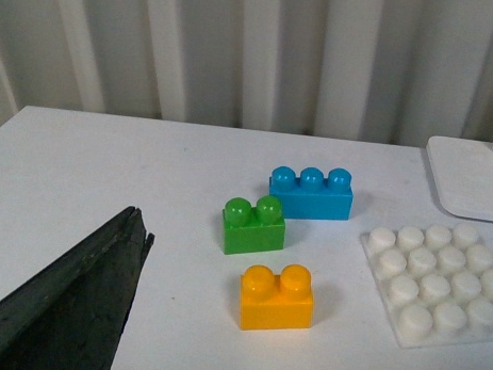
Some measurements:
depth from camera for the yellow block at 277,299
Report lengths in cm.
36.7 centimeters
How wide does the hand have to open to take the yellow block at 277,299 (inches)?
2.5 inches
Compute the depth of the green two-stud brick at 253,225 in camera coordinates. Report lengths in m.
0.440 meters
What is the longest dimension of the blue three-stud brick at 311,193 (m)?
0.097 meters
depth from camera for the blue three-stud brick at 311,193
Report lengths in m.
0.488 meters
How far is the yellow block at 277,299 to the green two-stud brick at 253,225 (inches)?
3.6 inches
